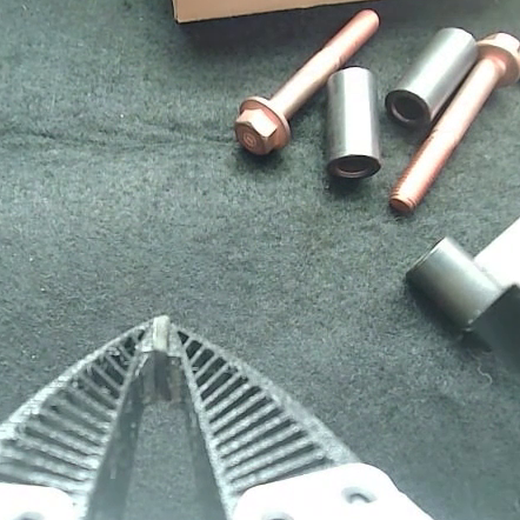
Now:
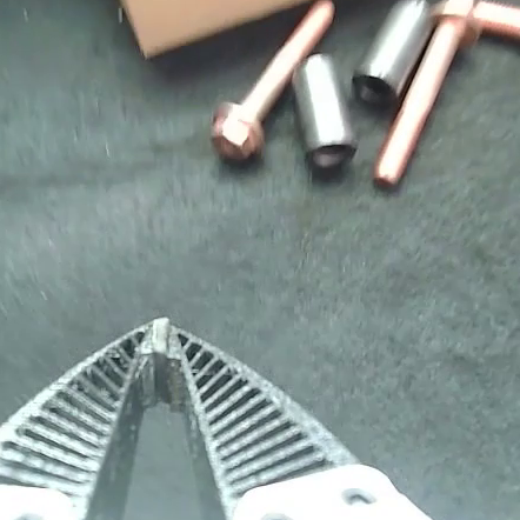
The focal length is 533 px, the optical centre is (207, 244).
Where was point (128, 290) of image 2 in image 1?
[122, 268]
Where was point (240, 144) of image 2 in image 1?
[265, 137]
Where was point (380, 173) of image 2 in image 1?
[399, 197]
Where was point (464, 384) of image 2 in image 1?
[444, 424]
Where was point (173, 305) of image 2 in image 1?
[167, 293]
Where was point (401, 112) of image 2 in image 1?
[429, 139]
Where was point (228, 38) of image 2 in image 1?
[268, 25]
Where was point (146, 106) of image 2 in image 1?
[170, 78]
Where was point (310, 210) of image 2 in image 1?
[321, 220]
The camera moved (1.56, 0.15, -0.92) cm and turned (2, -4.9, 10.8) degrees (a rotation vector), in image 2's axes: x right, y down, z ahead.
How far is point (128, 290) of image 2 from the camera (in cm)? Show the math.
Same point in image 1: (122, 268)
Lens distortion: small
Corrected for the turn = (122, 268) rotated by (-2, 4.9, -10.8) degrees = (175, 297)
Disparity in x = 175 - 128 = 47 px
Pixels from centre = 175 - 207 = -32 px
Depth = (focal length * move right - pixels from centre * move ahead) / disparity = (533 * 1.56 - (-32) * (-0.92)) / 47 = (831.48 - 29.44) / 47 = 802.04 / 47 = 17.1 cm
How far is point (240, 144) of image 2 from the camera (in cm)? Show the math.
Same point in image 1: (265, 137)
Lens distortion: small
Corrected for the turn = (265, 137) rotated by (-2, 4.9, -10.8) degrees = (291, 142)
Disparity in x = 291 - 240 = 51 px
Pixels from centre = 291 - 207 = 84 px
Depth = (focal length * move right - pixels from centre * move ahead) / disparity = (533 * 1.56 - 84 * (-0.92)) / 51 = (831.48 - (-77.28)) / 51 = 908.76 / 51 = 17.8 cm
